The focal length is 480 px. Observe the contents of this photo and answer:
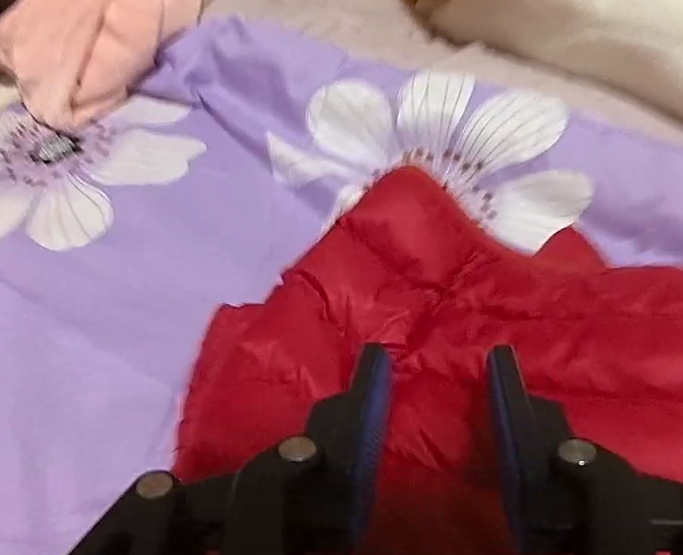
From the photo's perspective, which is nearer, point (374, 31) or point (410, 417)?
point (410, 417)

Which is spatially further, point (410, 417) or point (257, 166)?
point (257, 166)

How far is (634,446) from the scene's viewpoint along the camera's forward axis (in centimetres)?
10.4

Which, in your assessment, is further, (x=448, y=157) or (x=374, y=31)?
(x=374, y=31)

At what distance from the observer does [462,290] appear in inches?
6.48

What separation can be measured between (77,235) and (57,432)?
13.3 cm

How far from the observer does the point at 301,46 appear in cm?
36.9

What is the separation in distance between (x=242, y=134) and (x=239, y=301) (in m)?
0.157

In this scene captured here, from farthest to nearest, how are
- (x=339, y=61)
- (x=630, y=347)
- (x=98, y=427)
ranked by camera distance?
(x=339, y=61)
(x=98, y=427)
(x=630, y=347)

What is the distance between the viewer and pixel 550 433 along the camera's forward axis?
80 mm

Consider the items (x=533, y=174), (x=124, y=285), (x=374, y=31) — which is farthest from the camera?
(x=374, y=31)

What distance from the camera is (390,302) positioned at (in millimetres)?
167

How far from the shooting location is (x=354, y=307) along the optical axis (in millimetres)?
165

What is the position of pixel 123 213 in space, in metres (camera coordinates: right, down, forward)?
(-0.146, -0.038, 0.293)

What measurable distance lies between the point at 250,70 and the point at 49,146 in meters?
0.183

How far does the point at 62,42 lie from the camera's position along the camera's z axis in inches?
12.95

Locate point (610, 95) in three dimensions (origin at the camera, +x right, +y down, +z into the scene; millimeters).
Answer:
(227, -157, 345)

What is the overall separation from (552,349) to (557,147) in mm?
233

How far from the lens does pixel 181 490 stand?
7.7 centimetres

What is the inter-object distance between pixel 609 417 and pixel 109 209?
303 mm

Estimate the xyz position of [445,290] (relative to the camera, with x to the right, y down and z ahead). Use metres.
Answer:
(0.037, 0.005, 0.167)

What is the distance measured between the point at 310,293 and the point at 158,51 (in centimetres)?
34.6

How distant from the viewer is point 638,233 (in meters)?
0.302
